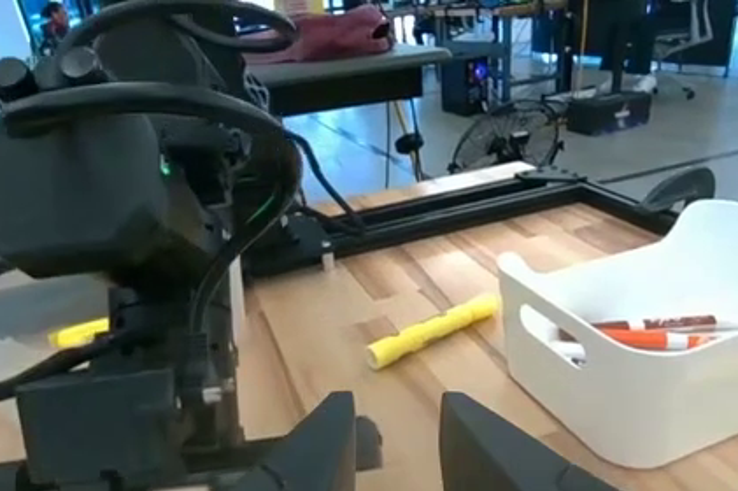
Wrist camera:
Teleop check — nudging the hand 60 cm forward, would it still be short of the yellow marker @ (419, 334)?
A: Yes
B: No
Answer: B
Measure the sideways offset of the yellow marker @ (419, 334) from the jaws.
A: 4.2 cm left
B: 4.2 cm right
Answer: B
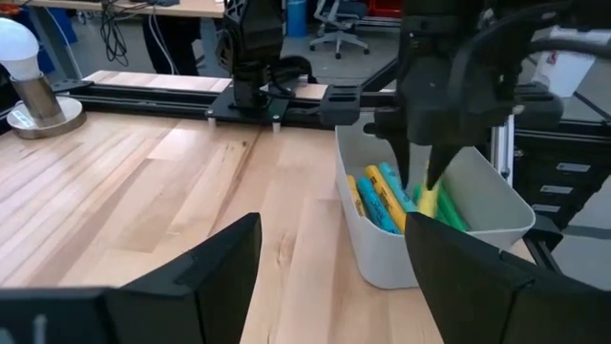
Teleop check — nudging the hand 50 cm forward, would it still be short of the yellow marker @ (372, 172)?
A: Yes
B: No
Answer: B
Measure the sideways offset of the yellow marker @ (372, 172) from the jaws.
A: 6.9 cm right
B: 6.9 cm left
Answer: A
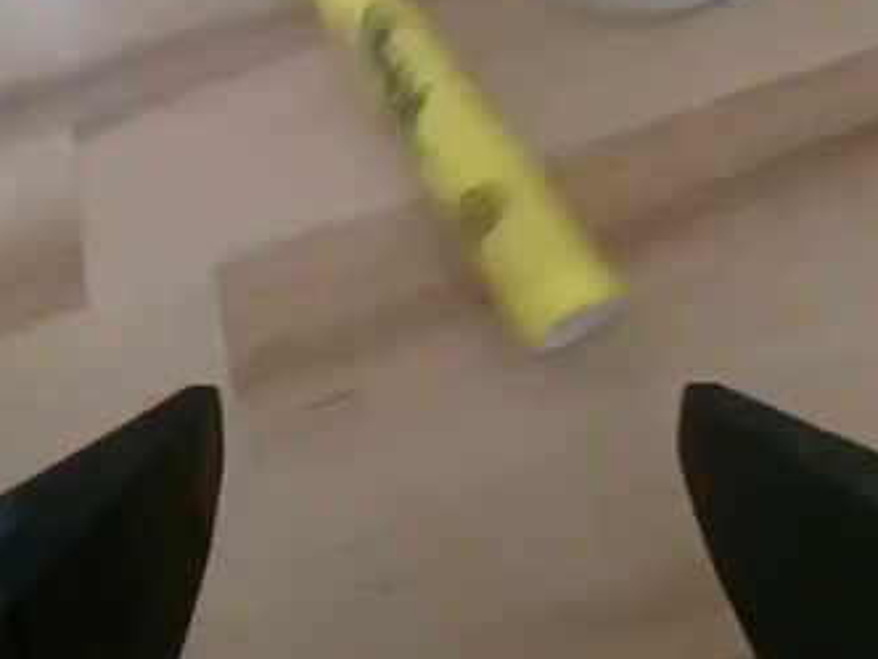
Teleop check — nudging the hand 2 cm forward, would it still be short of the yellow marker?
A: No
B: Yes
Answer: B
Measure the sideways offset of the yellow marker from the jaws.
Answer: 1.8 cm right.
